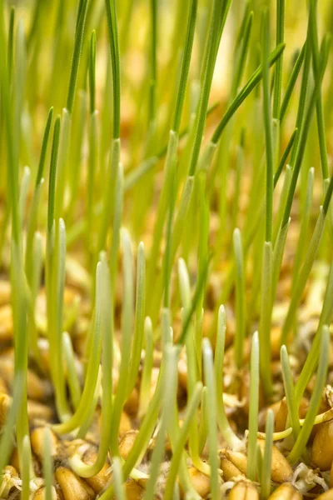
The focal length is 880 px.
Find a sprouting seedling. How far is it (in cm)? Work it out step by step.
Location: (106, 370)
Opposite edges: (96, 473), (104, 255)
Size in pixels = √((104 - 96)² + (473 - 255)²) = 218 px
Real size ≈ 2.7 cm
Distance = focal length · real size / size in pixels = 880 · 2.7 / 218 = 10.9 cm
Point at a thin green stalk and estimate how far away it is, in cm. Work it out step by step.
Location: (268, 129)
Opposite edges: (265, 11), (270, 241)
Size in pixels = √((270 - 265)² + (241 - 11)²) = 230 px
Real size ≈ 2.8 cm
Distance = focal length · real size / size in pixels = 880 · 2.8 / 230 = 10.7 cm
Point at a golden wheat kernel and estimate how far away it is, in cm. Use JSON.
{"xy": [278, 464], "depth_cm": 11.7}
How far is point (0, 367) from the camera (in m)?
0.138
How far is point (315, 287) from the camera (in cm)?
15.2
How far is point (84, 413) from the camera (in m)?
0.121
